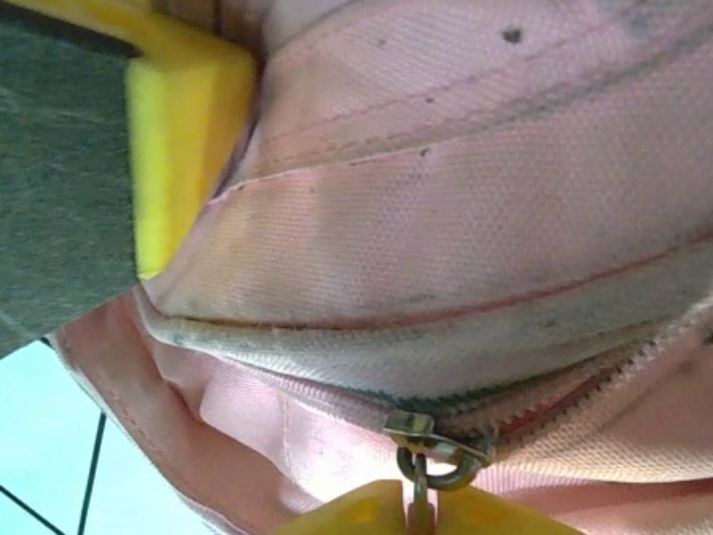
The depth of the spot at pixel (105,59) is 0.072 m.
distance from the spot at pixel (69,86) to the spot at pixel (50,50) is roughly 0.004 m
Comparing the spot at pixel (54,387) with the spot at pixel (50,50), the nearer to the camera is the spot at pixel (50,50).
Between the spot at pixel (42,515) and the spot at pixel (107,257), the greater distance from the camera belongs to the spot at pixel (42,515).
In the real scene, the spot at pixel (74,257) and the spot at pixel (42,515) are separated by 0.310 m, point to point.
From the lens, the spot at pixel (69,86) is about 0.071 m away.
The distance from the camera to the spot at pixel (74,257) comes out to 0.086 m.
